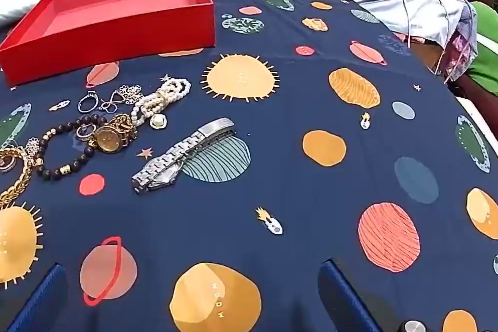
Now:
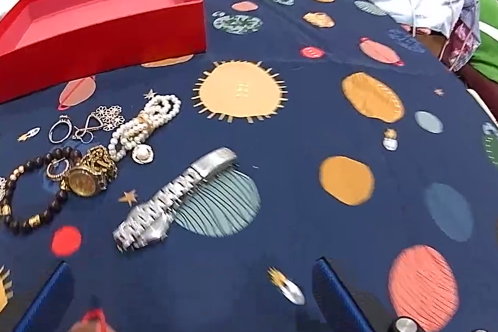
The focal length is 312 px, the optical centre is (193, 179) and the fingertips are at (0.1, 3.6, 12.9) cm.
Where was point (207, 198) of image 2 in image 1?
[209, 155]
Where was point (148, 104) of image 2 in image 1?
[164, 84]
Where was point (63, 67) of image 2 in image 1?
[88, 53]
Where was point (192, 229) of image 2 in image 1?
[195, 177]
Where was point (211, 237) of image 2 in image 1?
[211, 183]
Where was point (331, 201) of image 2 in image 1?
[310, 162]
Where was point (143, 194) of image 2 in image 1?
[157, 151]
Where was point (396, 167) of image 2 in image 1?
[369, 142]
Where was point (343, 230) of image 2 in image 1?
[319, 187]
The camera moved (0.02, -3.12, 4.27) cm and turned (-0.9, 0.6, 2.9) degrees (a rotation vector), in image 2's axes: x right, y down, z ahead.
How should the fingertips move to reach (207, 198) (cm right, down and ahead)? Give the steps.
In image 1: (209, 155)
Lens distortion: small
With the camera's turn undone = (209, 155) rotated by (0.9, -0.6, -2.9) degrees = (204, 149)
Shift in y = 149 - 198 = -49 px
Pixels from centre = 149 - 179 = -30 px
Depth = (focal length * move down - pixels from centre * move ahead) / shift = (312 * (-3.12) - (-30) * 4.27) / (-49) = (-973.44 - (-128.1)) / (-49) = -845.34 / (-49) = 17.3 cm
Right of the camera = (x - centre x) * depth / focal length = (207 - 193) * 17.3 / 312 = 0.8 cm
Down from the camera = (y - centre y) * depth / focal length = (198 - 179) * 17.3 / 312 = 1.1 cm
From the fingertips = (right, down, depth) - fingertips = (0.8, 1.1, 17.3) - (0.1, 3.6, 12.9) = (0.7, -2.5, 4.4) cm
Between the fingers? no
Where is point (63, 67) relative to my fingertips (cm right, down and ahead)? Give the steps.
In image 1: (88, 53)
Lens distortion: too large to triangulate
Depth by eye ≈ 24.9 cm
Right of the camera ≈ -11.6 cm
Down from the camera ≈ -10.0 cm
From the fingertips = (right, down, depth) - fingertips = (-11.6, -10.0, 24.9) - (0.1, 3.6, 12.9) = (-11.7, -13.6, 12.0) cm
Between the fingers? no
